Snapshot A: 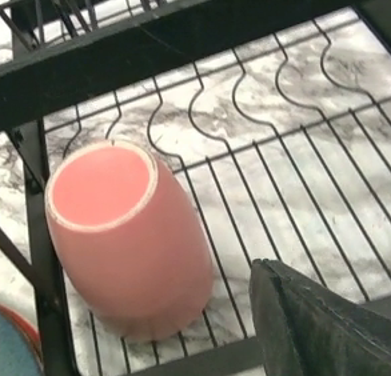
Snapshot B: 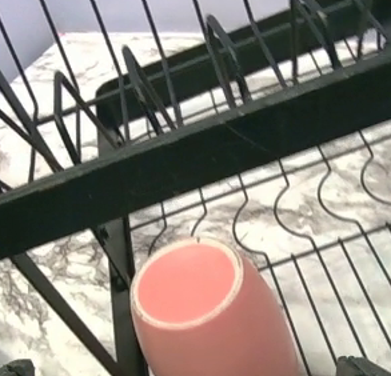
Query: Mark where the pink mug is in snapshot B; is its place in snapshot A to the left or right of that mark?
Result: Left.
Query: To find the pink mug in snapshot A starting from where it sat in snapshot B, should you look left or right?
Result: Left.
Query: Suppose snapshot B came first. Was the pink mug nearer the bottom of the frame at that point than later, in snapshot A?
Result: Yes.
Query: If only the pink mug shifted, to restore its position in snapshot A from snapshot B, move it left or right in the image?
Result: Left.
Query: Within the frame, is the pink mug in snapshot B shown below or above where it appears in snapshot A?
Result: Below.
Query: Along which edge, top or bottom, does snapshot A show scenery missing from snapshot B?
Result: Bottom.
